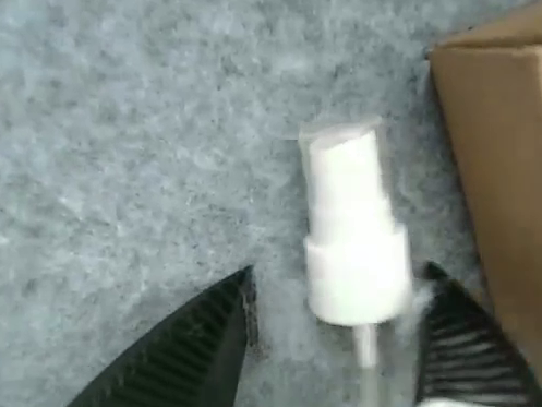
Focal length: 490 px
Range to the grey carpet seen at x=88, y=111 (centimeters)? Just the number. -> 11.1
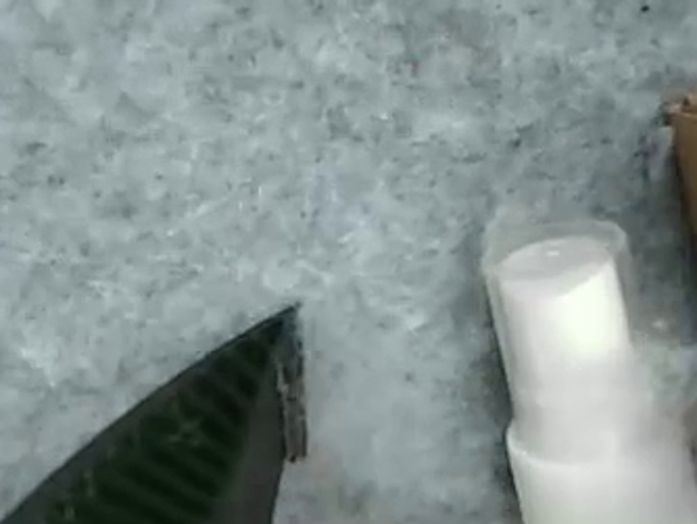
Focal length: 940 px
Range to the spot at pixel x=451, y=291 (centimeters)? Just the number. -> 13.3
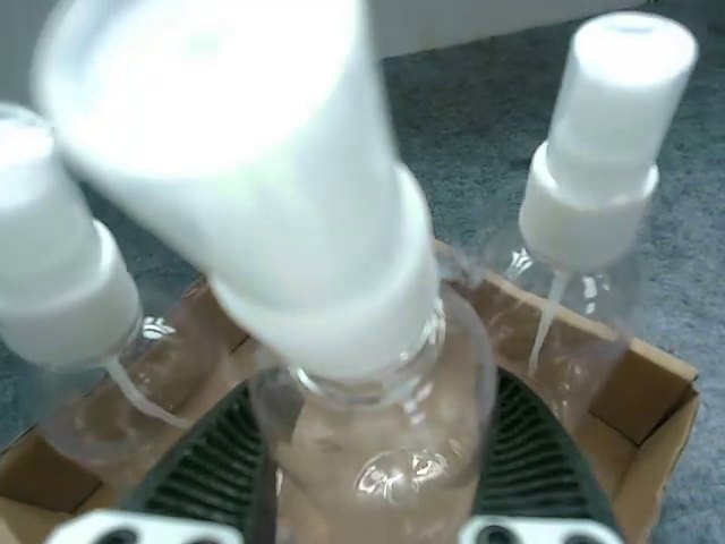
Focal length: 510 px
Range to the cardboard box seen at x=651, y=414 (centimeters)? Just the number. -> 16.7
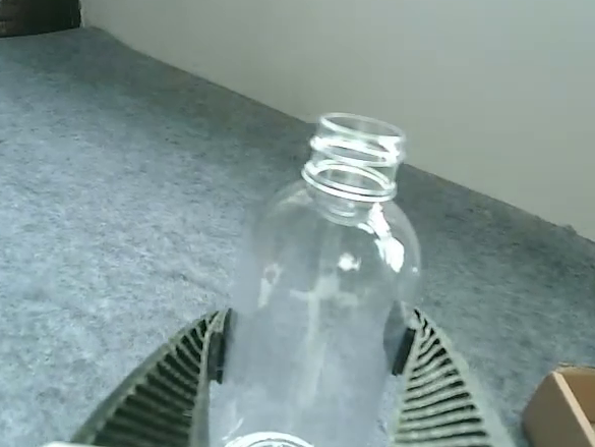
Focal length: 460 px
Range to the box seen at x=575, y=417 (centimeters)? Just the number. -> 19.9
